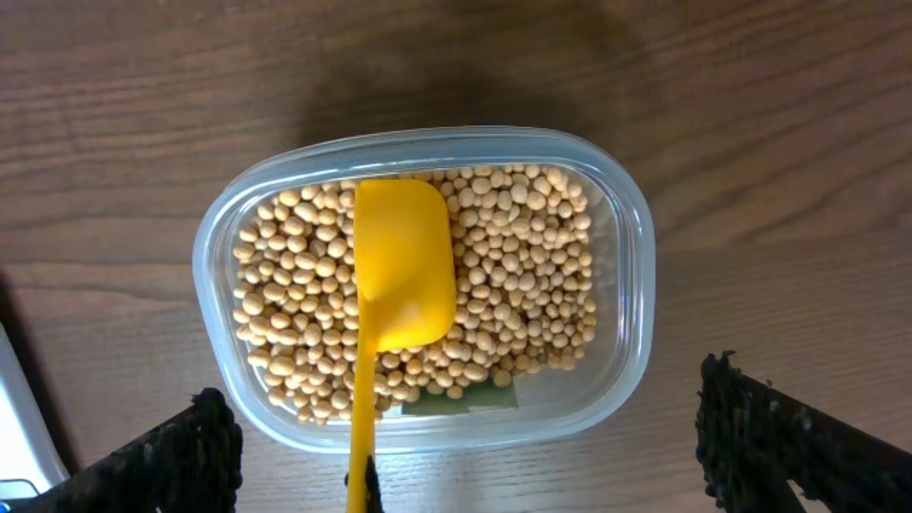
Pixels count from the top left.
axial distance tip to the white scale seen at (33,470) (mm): 108
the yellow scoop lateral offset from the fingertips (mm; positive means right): -16
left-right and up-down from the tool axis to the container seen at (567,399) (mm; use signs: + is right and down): 46, 58
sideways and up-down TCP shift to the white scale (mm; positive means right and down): -232, 144
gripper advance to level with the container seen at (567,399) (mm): 72
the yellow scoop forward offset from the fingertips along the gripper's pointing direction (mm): 71
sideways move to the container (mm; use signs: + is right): 46
